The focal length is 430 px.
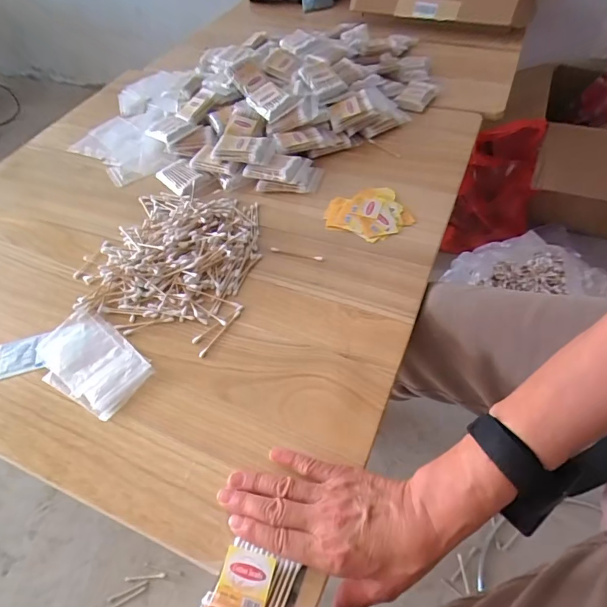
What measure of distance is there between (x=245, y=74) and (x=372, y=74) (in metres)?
0.220

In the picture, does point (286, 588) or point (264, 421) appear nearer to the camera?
point (286, 588)

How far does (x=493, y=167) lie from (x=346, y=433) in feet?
3.191

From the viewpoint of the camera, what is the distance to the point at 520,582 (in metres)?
0.362

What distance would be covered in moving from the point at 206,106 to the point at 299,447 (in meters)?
0.586

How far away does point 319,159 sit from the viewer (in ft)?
2.197

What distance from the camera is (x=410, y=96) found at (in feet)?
2.483

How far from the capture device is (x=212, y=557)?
0.347 meters

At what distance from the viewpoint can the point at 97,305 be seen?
0.525 m

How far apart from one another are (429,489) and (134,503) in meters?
0.255

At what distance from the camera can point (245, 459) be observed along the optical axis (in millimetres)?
397

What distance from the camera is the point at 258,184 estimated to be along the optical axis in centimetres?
64.0

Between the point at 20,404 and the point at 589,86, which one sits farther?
the point at 589,86

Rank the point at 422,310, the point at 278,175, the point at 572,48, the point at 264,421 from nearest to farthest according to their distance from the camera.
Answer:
the point at 264,421, the point at 422,310, the point at 278,175, the point at 572,48

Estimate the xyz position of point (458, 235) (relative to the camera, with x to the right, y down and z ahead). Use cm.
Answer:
(43.2, -19.0, 119.0)

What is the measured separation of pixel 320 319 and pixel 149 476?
236mm

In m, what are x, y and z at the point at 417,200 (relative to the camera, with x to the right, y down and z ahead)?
(0.163, -0.147, 0.612)

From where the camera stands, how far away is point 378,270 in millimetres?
535

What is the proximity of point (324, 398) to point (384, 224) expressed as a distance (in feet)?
0.869

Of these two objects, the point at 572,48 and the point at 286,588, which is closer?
the point at 286,588

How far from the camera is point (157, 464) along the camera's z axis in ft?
1.312

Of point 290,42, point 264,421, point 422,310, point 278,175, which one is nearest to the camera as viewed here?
point 264,421

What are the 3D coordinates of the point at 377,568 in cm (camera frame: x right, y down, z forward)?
(5.5, 19.6, 31.5)
